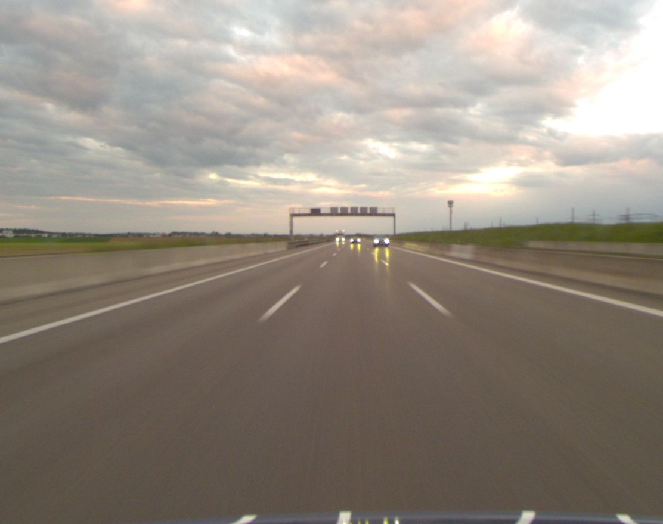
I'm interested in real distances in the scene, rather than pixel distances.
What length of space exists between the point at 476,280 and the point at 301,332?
32.7 feet

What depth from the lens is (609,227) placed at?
212 feet

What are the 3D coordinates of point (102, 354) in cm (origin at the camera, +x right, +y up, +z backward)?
(-335, -135, -812)

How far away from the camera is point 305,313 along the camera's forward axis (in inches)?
464

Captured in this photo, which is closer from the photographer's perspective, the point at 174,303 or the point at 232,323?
the point at 232,323

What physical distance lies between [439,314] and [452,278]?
8.80 metres

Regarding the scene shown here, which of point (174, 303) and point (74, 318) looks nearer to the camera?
point (74, 318)

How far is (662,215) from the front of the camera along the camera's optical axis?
6179 centimetres

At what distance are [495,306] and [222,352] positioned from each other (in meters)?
6.40

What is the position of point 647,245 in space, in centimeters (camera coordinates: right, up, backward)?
(2685, 147, -4534)

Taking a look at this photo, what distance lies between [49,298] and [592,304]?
14.7m

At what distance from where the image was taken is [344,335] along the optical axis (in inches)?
359

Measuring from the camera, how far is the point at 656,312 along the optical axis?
10125 mm

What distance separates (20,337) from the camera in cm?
991

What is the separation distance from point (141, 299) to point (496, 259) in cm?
1651

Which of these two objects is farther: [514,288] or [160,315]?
[514,288]

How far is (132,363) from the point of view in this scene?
296 inches

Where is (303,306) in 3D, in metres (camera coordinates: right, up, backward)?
(-0.66, -1.04, -12.95)

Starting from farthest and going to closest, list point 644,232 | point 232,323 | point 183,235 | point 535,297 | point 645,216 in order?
point 645,216 > point 644,232 > point 183,235 > point 535,297 > point 232,323

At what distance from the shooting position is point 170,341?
901 centimetres

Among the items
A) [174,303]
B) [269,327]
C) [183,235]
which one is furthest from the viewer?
[183,235]

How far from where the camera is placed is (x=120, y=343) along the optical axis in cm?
904

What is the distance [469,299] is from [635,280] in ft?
12.9
